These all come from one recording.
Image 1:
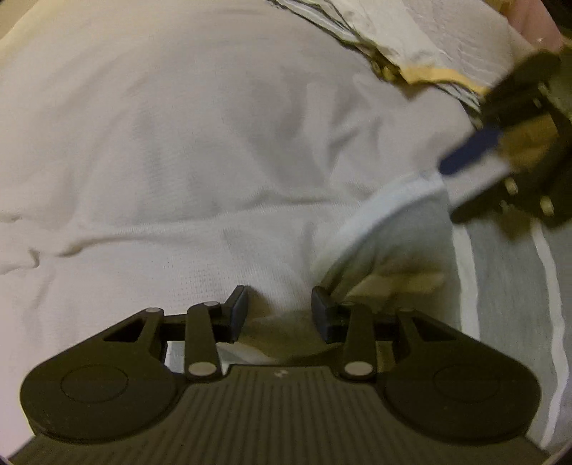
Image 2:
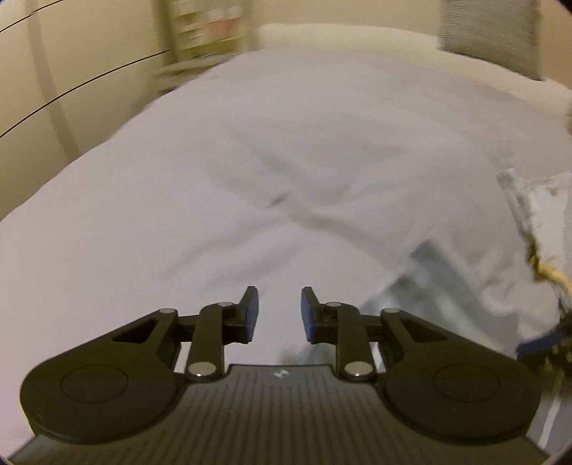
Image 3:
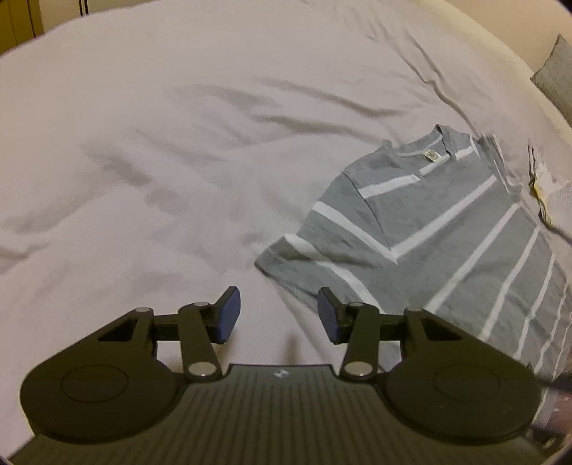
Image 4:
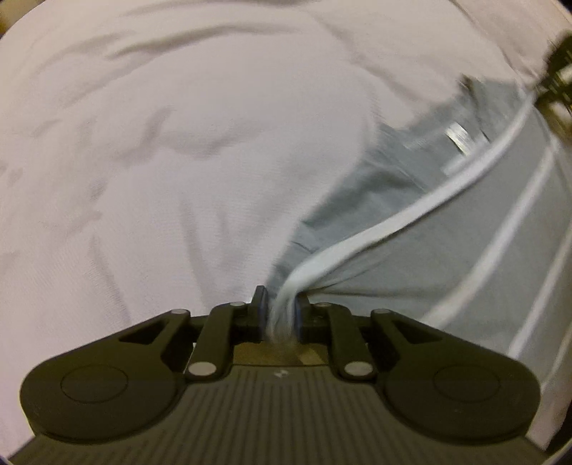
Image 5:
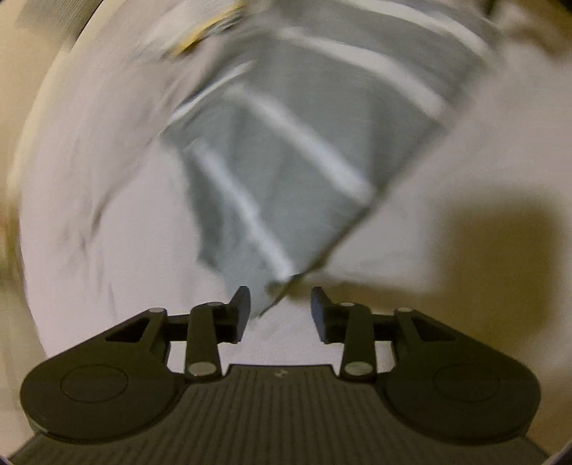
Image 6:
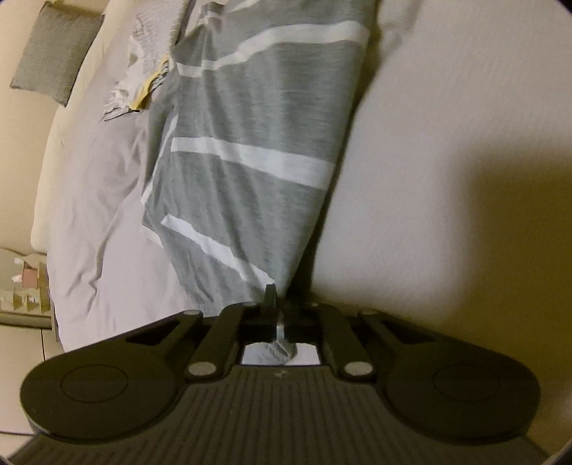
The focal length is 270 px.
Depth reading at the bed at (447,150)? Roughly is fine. roughly 10 centimetres
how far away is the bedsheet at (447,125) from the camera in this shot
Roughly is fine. roughly 10 centimetres
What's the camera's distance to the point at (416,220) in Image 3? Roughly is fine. roughly 31 centimetres
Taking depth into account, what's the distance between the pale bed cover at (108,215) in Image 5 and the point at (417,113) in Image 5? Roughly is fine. roughly 44 centimetres
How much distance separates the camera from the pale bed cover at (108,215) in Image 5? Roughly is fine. roughly 37 centimetres
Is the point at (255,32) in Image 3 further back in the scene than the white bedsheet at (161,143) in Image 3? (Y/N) Y
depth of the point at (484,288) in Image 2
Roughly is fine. roughly 24 centimetres
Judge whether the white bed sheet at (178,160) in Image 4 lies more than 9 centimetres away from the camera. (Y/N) Y
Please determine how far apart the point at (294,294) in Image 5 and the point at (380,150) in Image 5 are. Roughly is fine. roughly 12 centimetres
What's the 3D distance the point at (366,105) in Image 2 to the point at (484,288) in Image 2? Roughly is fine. roughly 35 centimetres
